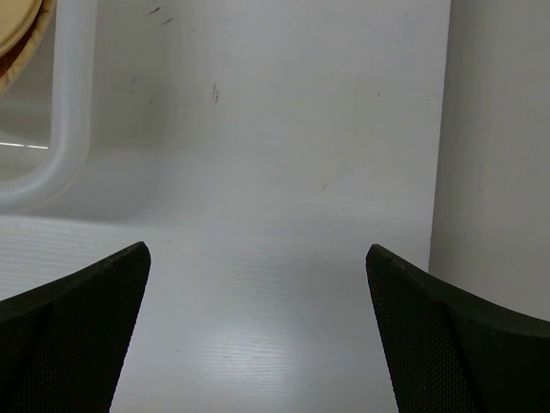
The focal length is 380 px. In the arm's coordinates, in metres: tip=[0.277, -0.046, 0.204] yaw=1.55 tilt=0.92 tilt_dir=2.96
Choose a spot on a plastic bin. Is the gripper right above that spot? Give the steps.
Plastic bin: pixel (18, 163)
Where the gripper would land: (222, 231)
Offset right in the picture ≈ -0.167 m
Offset up in the picture ≈ 0.058 m
Picture right, in the arm's axes = (cos(yaw), sin(yaw)) = (cos(1.55), sin(1.55)) = (0.021, 1.000)
Picture up, in the arm's axes = (-sin(yaw), cos(yaw)) = (-1.000, 0.021)
Move = offset right × picture right + offset up × picture up = -0.167 × (0.021, 1.000) + 0.058 × (-1.000, 0.021) = (-0.062, -0.166) m
Target = tip + move = (0.277, -0.046) + (-0.062, -0.166) = (0.215, -0.212) m
Distance to move = √((-0.062)² + (-0.166)²) = 0.177 m
Lined up (within 0.02 m)? 0.177 ≥ 0.02, so no
